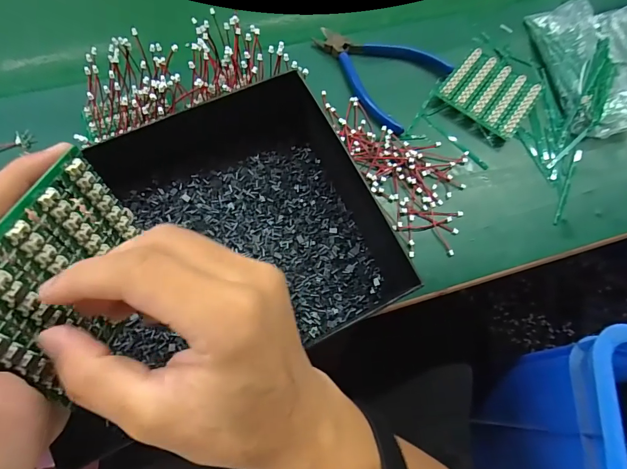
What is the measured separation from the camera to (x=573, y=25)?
0.441 meters

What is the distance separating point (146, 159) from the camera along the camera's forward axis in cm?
30.9

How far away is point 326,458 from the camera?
168mm

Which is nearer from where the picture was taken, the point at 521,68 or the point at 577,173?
the point at 577,173

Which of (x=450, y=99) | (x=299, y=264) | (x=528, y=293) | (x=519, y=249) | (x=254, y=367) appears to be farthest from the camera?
(x=528, y=293)

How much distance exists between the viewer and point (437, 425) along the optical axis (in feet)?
1.430

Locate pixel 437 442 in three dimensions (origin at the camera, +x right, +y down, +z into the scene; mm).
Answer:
(135, 227, 427)

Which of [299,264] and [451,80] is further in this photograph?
[451,80]

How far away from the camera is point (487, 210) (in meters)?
0.368

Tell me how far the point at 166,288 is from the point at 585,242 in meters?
0.377

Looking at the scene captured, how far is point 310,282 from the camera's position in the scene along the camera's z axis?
29.5cm

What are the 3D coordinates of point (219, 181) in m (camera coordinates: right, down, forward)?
(-0.075, -0.043, 0.312)

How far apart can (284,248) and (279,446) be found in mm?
162

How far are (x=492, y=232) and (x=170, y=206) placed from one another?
280 millimetres

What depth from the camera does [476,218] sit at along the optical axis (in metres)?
0.362

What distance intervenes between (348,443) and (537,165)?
33.8 cm

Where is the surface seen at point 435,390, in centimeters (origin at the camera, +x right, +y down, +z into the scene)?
(14.1, 18.1, 45.2)

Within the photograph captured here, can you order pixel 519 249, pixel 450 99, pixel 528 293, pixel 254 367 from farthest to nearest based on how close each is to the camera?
pixel 528 293 → pixel 450 99 → pixel 519 249 → pixel 254 367

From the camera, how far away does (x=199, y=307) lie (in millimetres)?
132

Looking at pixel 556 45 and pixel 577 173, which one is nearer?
pixel 577 173

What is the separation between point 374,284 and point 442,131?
194 mm

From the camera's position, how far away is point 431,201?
14.38 inches

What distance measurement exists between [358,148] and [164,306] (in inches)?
11.21
